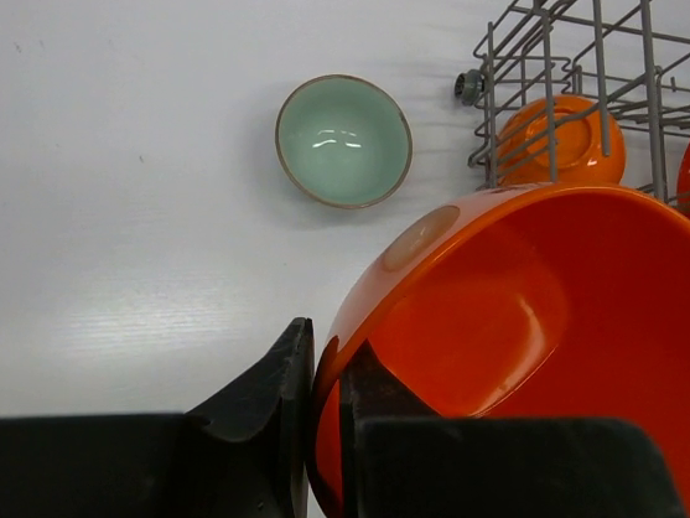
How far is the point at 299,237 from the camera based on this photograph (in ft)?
1.48

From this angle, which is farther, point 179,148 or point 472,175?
point 472,175

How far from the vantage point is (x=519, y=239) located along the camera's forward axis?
16.9 centimetres

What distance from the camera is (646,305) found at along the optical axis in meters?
0.15

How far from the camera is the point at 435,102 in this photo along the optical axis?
0.51m

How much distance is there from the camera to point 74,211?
1.364ft

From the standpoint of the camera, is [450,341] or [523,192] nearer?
[523,192]

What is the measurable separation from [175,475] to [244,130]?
1.482 ft

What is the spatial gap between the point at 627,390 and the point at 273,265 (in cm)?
32.9

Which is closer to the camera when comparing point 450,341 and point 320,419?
point 320,419

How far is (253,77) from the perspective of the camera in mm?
469

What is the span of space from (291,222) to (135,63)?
0.665 feet

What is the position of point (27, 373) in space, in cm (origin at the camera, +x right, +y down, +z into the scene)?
(-25.6, 9.3, 38.8)

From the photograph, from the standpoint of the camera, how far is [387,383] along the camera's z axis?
0.09 meters

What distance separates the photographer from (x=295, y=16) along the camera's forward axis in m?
0.49

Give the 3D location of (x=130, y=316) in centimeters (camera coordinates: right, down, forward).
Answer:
(-18.2, 4.9, 41.1)

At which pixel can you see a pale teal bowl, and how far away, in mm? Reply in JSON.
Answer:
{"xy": [342, 140], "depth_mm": 450}

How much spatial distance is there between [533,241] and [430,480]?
0.495ft
